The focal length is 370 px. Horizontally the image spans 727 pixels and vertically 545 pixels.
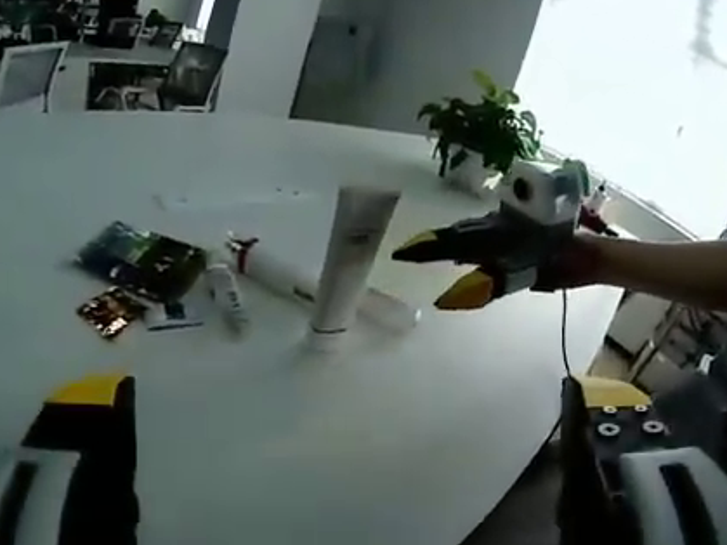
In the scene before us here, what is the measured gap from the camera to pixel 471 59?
2398 mm

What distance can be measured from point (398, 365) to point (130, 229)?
0.392m

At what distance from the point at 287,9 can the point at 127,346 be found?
2993 millimetres

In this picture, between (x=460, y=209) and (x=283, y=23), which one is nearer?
(x=460, y=209)

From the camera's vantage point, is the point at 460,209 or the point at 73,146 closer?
the point at 73,146

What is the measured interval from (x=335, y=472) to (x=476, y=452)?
0.472ft

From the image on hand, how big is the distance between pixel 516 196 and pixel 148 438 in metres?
0.393

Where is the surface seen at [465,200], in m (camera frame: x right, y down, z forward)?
(0.295, -0.201, 1.006)

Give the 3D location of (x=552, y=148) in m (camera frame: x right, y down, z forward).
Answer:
(1.348, -0.827, 2.226)

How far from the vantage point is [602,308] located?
686 millimetres

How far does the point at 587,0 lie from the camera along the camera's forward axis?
1.668 meters

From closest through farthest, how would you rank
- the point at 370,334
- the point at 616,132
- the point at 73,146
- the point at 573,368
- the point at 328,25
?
the point at 370,334 < the point at 573,368 < the point at 73,146 < the point at 616,132 < the point at 328,25

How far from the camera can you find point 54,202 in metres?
0.408

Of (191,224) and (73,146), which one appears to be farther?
(73,146)

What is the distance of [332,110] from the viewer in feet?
11.440

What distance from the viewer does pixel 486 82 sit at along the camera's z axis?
3.265ft

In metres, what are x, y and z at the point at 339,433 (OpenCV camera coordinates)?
(-0.021, 0.147, 0.310)

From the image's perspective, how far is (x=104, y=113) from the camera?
2.492 ft

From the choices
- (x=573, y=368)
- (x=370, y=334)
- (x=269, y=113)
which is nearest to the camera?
(x=370, y=334)

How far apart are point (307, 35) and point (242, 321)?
3.050m

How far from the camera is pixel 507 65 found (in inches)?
87.30

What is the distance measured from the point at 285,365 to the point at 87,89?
235.0 centimetres

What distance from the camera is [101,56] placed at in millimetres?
1589
